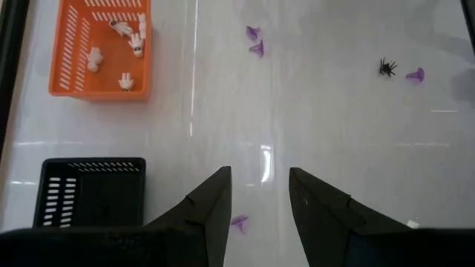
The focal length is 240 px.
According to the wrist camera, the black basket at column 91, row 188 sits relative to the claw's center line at 11.5 centimetres down.
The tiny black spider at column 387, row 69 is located 37.9 centimetres from the end effector's fingertips.
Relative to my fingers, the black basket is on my left.
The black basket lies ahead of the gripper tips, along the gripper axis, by 17.1 centimetres.
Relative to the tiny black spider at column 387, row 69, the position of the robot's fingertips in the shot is lower.
